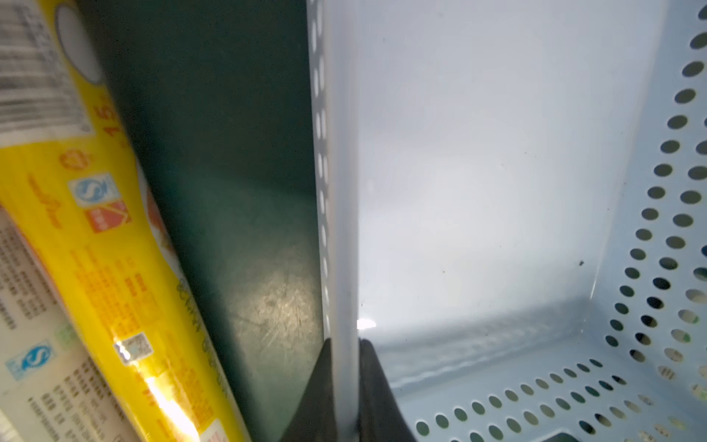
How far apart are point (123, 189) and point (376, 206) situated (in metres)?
0.12

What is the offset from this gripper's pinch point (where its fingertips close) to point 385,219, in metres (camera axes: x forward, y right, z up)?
(0.049, 0.020, 0.049)

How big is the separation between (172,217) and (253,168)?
4.6cm

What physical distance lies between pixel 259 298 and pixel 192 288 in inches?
1.42

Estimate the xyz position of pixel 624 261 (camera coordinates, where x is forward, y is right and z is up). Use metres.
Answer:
(0.173, 0.192, -0.029)

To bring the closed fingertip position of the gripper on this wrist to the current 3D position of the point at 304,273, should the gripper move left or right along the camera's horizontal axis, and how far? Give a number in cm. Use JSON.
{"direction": "left", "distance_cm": 2.8}

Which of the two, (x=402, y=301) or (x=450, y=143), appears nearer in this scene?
(x=450, y=143)

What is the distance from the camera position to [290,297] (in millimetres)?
151

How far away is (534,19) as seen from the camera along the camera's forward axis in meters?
0.13

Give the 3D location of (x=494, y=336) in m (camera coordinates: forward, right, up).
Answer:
(0.190, 0.111, -0.086)

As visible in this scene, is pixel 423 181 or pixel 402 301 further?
pixel 402 301

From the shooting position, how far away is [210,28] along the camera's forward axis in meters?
0.11

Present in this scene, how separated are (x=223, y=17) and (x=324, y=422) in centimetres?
14.7

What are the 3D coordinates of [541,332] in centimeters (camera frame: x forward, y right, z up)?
(20.0, 15.5, -8.8)

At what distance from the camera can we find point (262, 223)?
13.6cm

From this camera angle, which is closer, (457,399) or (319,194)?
(319,194)

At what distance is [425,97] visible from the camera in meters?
0.13

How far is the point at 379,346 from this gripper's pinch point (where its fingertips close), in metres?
0.08

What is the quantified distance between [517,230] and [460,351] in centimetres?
9.4

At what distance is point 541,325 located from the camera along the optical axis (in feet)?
0.65

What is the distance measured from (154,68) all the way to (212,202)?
2.34 inches

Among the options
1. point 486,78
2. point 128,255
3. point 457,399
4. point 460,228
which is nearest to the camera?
point 128,255

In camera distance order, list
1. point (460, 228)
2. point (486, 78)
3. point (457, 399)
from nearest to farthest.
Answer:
1. point (486, 78)
2. point (460, 228)
3. point (457, 399)

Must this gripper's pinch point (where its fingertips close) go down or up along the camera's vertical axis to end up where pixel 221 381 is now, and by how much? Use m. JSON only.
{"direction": "down", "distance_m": 0.035}

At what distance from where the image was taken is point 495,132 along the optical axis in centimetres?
14.2

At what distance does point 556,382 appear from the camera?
186 millimetres

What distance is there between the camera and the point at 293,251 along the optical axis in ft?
0.47
